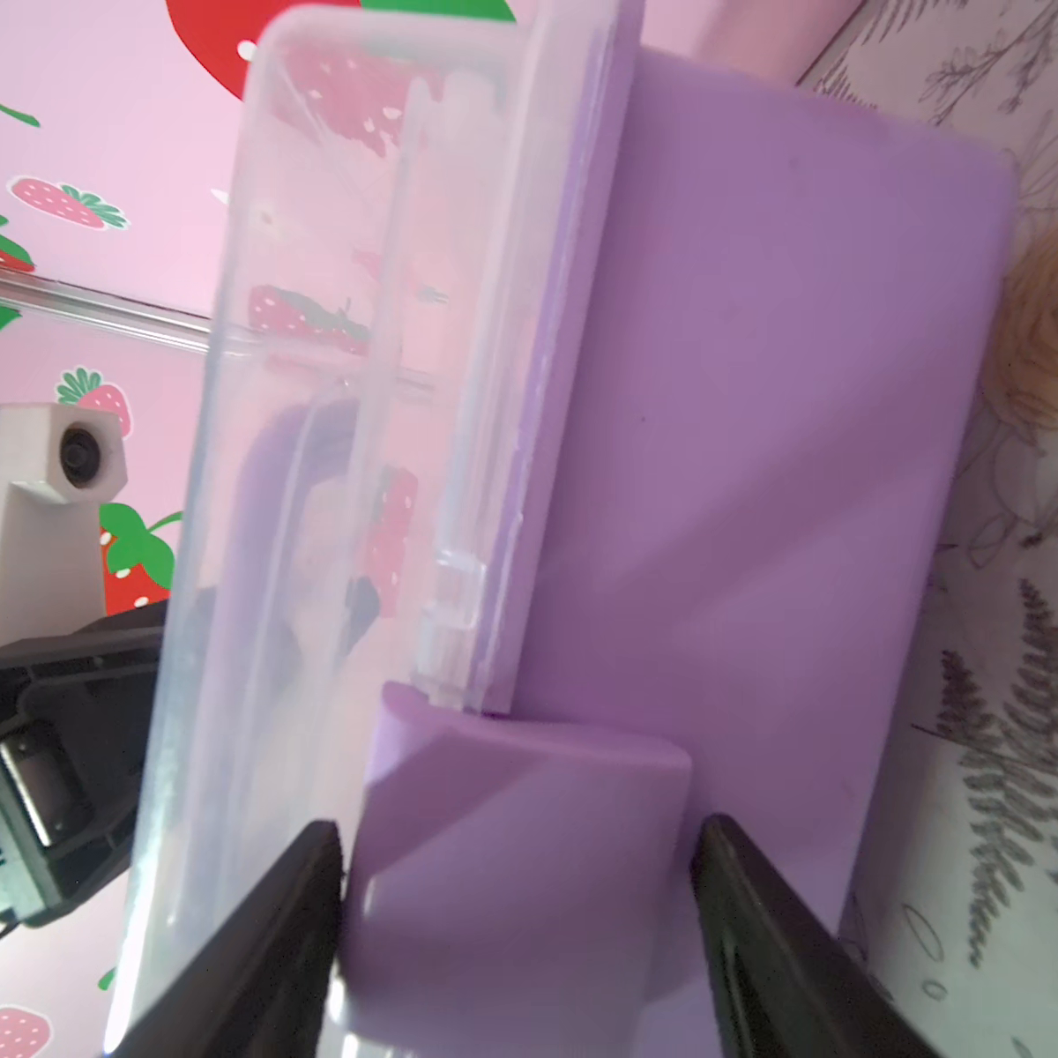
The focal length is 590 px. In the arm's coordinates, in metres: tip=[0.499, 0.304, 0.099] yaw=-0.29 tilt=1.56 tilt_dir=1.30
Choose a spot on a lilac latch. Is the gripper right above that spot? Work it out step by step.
Lilac latch: at (527, 778)
Where the gripper would land: (948, 932)
Error right in the picture ≈ 0.023 m (as if seen from straight overhead; perspective puts the point's pixel left of the landing spot)
Error up in the picture ≈ -0.006 m (as if seen from straight overhead; perspective puts the point's pixel above the landing spot)
Picture right, in the arm's axes = (cos(yaw), sin(yaw)) = (cos(-0.29), sin(-0.29)) = (0.958, -0.286)
Picture up, in the arm's axes = (-sin(yaw), cos(yaw)) = (0.286, 0.958)
Move = error right · picture right + error up · picture up = 0.023 · (0.958, -0.286) + (-0.006) · (0.286, 0.958) = (0.020, -0.012) m
New position = tip + move = (0.499, 0.304) + (0.020, -0.012) = (0.519, 0.292) m
Length of the move = √(0.020² + (-0.012)²) = 0.023 m
Lined up (within 0.02 m)? 0.023 ≥ 0.02, so no
